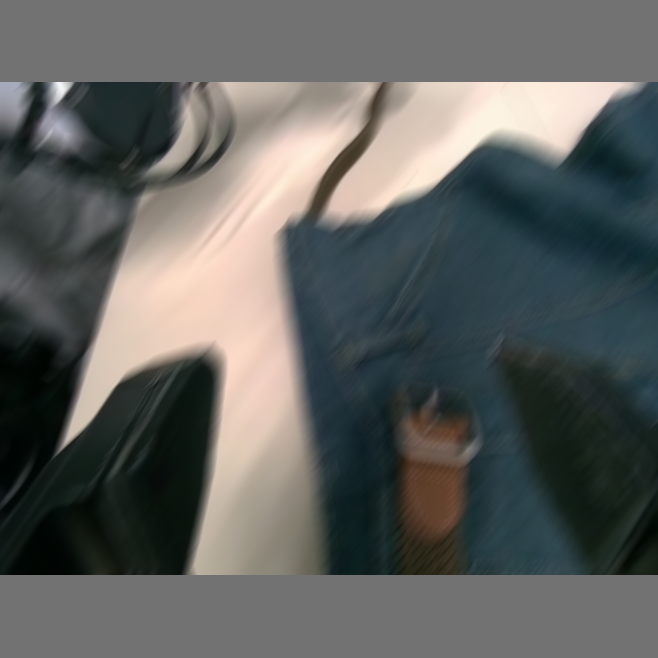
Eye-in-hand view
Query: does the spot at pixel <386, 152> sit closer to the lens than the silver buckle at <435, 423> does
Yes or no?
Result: no
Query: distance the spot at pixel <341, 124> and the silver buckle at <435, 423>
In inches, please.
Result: around 11.8 inches
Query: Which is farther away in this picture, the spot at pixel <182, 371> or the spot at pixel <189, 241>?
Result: the spot at pixel <189, 241>
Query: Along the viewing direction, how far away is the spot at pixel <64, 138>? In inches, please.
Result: around 10.1 inches
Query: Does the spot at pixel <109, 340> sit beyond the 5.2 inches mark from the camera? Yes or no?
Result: yes
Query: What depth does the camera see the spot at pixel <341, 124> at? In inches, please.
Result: around 14.9 inches
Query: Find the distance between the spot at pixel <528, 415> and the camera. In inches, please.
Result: around 3.4 inches
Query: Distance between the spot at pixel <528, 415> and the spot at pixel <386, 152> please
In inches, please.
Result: around 12.5 inches
